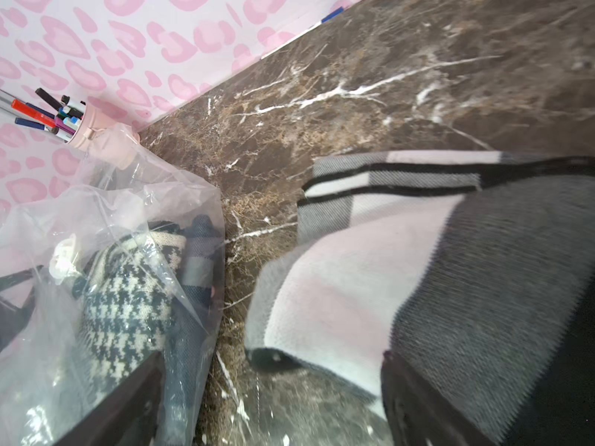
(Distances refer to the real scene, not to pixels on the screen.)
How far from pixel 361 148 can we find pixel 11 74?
747mm

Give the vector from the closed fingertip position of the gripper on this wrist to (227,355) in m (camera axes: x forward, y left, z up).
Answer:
(0.185, 0.072, -0.091)

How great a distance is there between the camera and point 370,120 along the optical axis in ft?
0.913

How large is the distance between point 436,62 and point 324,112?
0.117 m

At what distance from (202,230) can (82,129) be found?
1.282 ft

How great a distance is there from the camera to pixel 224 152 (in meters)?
0.387

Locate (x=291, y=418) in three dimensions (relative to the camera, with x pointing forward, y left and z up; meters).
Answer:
(0.230, 0.007, -0.167)

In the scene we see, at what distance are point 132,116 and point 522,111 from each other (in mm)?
711

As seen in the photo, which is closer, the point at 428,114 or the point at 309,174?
the point at 428,114

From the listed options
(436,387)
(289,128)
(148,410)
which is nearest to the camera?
(148,410)

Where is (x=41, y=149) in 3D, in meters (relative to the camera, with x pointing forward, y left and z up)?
(0.590, 0.679, 0.182)

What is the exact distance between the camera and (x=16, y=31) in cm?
39.4

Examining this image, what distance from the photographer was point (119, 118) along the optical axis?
58.9cm

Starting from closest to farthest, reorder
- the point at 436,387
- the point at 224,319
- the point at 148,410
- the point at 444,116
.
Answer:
the point at 148,410 → the point at 436,387 → the point at 444,116 → the point at 224,319

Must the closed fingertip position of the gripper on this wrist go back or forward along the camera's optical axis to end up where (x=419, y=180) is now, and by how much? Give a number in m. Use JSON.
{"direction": "forward", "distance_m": 0.109}

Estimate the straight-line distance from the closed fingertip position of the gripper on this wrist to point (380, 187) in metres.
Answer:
0.158

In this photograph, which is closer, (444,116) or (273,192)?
(444,116)

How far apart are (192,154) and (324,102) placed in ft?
0.816

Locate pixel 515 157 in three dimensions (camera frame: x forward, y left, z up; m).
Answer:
(0.198, -0.155, 0.044)

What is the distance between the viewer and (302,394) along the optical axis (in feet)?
0.757

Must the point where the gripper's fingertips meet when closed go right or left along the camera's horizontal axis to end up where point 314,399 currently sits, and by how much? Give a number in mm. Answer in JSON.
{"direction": "right", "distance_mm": 23}

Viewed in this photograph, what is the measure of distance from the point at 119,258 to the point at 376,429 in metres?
0.294

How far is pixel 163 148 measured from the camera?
1.612 ft

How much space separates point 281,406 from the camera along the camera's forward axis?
0.777 feet

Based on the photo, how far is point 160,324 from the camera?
0.249 m

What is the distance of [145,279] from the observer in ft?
0.840

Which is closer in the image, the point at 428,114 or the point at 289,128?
the point at 428,114
